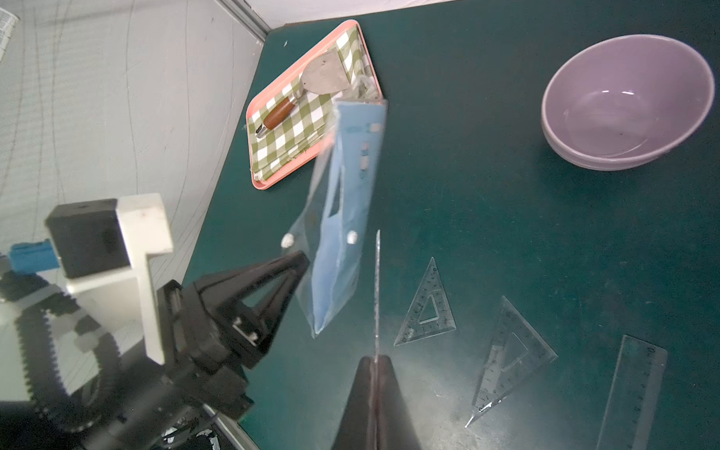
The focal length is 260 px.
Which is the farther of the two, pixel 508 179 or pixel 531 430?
pixel 508 179

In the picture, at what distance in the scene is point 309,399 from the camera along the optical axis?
39.3 cm

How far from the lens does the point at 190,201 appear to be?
60.8 centimetres

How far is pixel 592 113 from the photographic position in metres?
0.27

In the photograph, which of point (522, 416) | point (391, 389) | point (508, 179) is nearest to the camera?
point (391, 389)

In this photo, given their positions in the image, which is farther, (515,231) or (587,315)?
(515,231)

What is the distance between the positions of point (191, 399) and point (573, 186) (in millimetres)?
390

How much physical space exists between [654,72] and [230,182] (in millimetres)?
688

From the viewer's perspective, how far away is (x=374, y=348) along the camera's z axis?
1.178 feet

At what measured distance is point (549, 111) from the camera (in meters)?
0.26

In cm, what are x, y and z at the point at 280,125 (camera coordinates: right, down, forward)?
(-16.0, -18.8, 53.9)

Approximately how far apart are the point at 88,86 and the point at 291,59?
35.2 centimetres

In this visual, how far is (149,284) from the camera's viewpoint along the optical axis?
0.16 m

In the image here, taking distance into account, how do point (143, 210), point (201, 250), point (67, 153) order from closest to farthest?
point (143, 210), point (67, 153), point (201, 250)

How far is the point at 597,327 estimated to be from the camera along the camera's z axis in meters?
0.25

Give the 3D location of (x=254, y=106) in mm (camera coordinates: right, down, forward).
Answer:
(-231, -243, 587)

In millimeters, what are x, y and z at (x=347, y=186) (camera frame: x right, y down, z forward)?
(-9, -28, 207)

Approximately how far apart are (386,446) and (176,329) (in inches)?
6.63

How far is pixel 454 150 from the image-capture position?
0.36m

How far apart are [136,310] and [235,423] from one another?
40.1 centimetres

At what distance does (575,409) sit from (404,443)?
0.29 m

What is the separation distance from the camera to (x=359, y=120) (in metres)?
0.20

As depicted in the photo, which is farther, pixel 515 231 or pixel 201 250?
pixel 201 250
